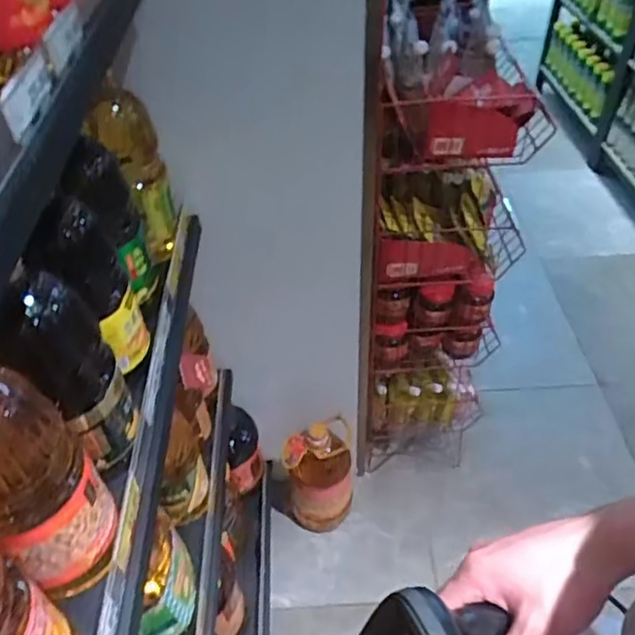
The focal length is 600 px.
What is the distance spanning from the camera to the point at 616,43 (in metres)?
2.082

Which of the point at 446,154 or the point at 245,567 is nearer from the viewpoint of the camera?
the point at 446,154

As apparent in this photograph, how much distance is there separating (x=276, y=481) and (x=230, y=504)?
8.20 inches

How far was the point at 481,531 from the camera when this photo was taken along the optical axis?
155.5 cm

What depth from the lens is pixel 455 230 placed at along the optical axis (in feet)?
3.565

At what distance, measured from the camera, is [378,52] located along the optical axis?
91.3 centimetres

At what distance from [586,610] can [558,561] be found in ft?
0.096

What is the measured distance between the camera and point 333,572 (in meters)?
1.532

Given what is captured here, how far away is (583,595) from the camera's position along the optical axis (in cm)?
35.8

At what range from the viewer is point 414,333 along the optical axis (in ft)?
4.205

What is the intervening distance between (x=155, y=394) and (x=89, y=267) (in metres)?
0.174

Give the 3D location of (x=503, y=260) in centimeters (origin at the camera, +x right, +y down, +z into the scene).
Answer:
(35.8, -11.0, 116.2)

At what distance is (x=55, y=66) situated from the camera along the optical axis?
1.608 feet

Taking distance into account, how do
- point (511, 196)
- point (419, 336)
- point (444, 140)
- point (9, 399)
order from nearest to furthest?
point (9, 399) → point (444, 140) → point (419, 336) → point (511, 196)

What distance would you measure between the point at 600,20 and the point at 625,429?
1.406 metres

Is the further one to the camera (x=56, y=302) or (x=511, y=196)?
(x=511, y=196)

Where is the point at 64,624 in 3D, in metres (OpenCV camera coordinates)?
(-0.210, 0.256, 0.503)

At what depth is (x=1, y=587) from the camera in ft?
1.398

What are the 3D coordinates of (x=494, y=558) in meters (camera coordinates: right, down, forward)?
(0.112, 0.153, 0.385)

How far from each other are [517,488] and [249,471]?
0.732 metres

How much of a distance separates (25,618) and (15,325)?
0.232m

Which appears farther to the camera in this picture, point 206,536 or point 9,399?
point 206,536

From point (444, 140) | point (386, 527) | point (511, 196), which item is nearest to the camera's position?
point (444, 140)
